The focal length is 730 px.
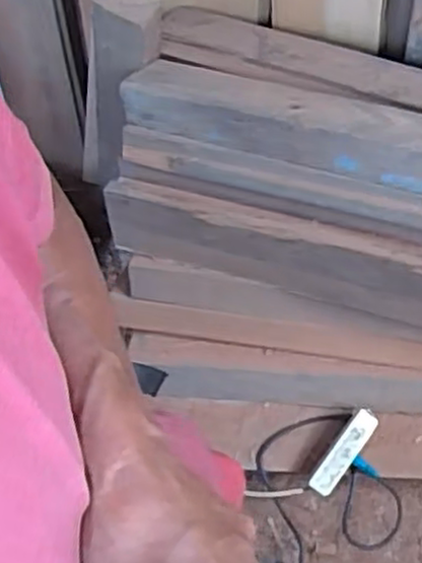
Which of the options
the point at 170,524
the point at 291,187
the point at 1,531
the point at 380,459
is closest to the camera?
the point at 1,531

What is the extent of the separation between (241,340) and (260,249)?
0.711 ft

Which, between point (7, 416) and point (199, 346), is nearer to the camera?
point (7, 416)

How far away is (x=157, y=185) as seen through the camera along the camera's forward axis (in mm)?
1185

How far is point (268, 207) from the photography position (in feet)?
3.731

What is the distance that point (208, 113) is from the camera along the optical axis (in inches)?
43.07

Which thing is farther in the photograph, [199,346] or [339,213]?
[199,346]

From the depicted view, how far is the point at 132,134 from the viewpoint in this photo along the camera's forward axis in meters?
1.159

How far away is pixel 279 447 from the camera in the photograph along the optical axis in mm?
1292

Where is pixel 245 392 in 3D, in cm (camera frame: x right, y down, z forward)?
(6.4, 19.4, 129.1)

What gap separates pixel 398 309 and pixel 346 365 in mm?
169

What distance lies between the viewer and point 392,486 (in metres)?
1.321

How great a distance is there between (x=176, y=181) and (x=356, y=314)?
1.206ft

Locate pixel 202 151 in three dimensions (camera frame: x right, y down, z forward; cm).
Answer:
(-1.2, -20.2, 112.7)

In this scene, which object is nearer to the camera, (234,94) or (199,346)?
(234,94)

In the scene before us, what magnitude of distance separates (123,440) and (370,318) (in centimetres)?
83.4

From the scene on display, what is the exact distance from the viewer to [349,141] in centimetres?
101.3

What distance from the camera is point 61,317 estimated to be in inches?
17.41

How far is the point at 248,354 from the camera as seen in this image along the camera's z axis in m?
1.290

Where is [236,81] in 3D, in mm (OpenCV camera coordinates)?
(42, -320, 1149)

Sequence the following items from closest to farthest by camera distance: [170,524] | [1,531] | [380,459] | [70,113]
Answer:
1. [1,531]
2. [170,524]
3. [380,459]
4. [70,113]

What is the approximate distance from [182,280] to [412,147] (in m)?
0.457

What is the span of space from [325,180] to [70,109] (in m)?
0.783
